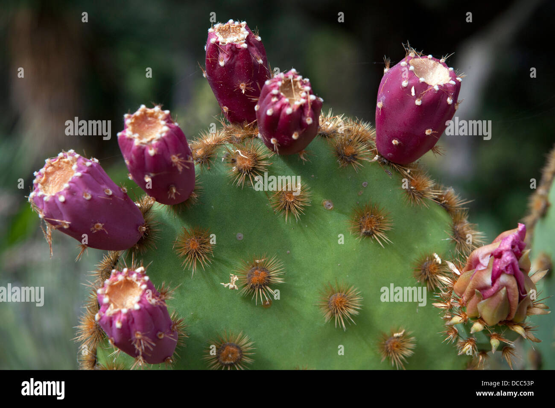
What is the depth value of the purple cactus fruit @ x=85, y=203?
About 38.0 centimeters
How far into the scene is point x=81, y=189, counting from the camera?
About 38.0 centimeters
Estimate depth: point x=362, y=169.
About 43.3 centimeters
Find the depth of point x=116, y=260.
About 42.5 centimeters
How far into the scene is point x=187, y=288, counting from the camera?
About 41.3 centimeters
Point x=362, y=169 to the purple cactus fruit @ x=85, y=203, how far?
About 16.4 centimeters
